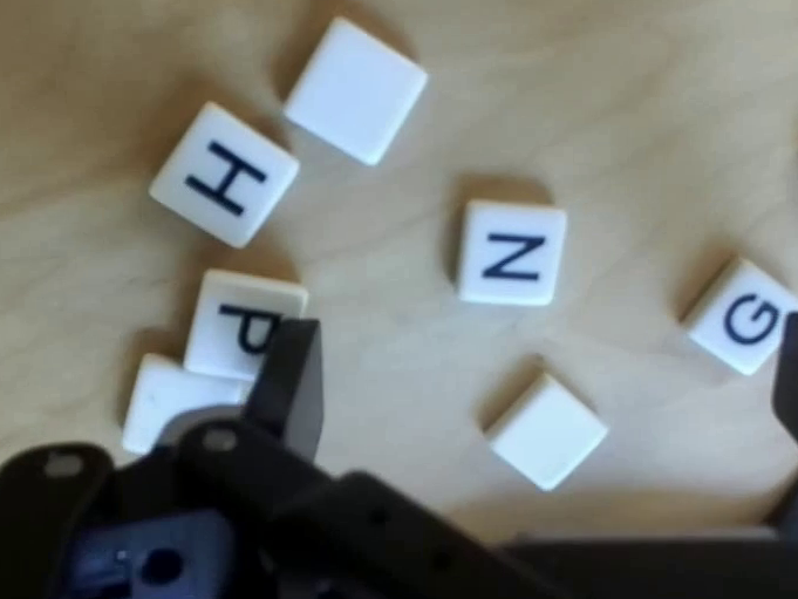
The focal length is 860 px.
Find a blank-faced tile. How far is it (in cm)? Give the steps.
Pixel: (548, 433)
Edge pixels: (512, 467), (578, 399)
Size in pixels = √((578 - 512)² + (467 - 399)²) = 95 px
True size ≈ 1.9 cm
Depth = focal length × true size / size in pixels = 860 × 1.9 / 95 = 17.2 cm
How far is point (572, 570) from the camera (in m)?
0.090
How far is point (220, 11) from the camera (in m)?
0.140
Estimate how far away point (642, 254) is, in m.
0.168
